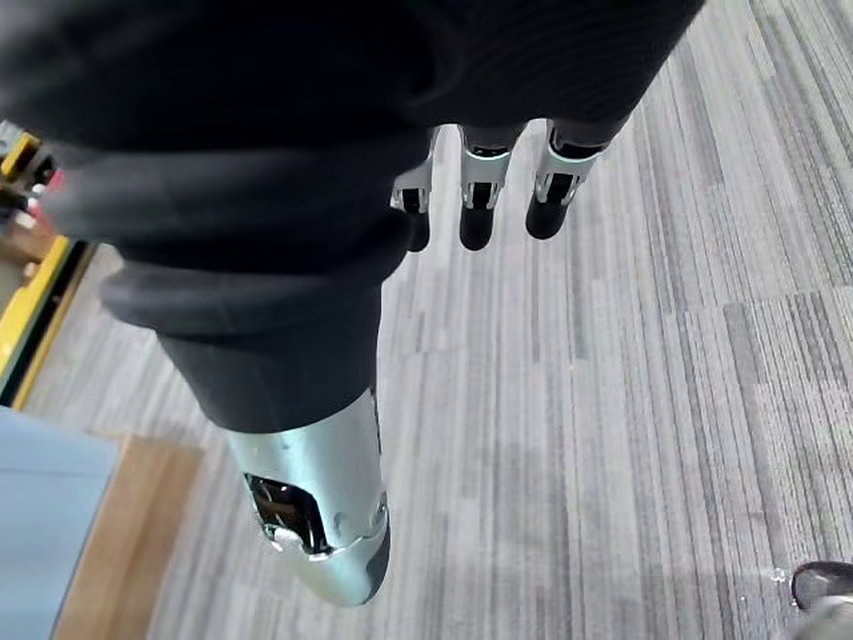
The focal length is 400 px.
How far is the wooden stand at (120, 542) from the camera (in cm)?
90.7
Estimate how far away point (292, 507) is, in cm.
7.3
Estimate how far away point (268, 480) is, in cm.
7.0
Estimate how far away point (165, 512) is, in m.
1.009
